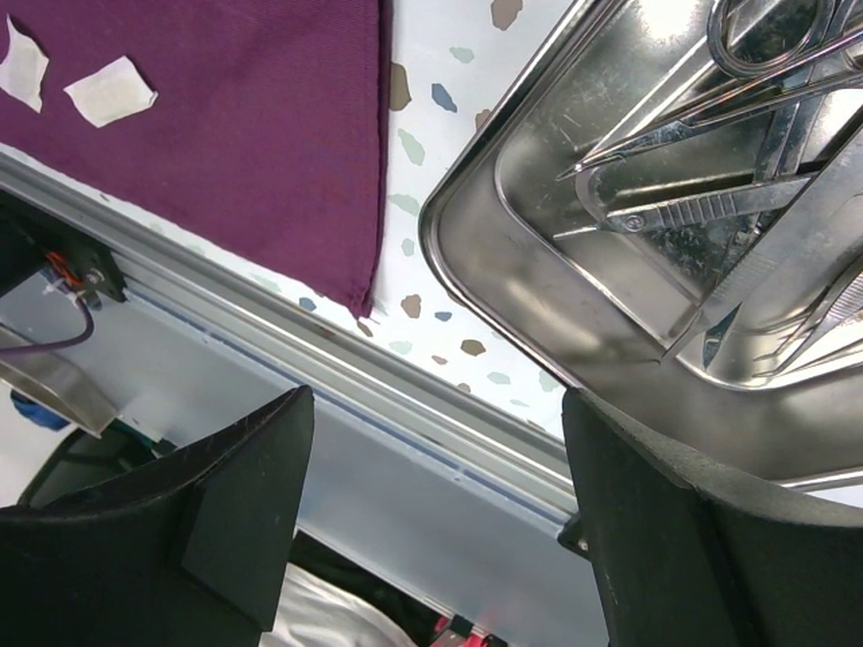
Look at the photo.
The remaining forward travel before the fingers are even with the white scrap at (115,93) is 7 inches.
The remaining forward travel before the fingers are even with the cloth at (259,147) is 6 inches.
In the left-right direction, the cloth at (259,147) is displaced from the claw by 3 inches left.
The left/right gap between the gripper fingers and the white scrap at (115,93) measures 7 inches left.
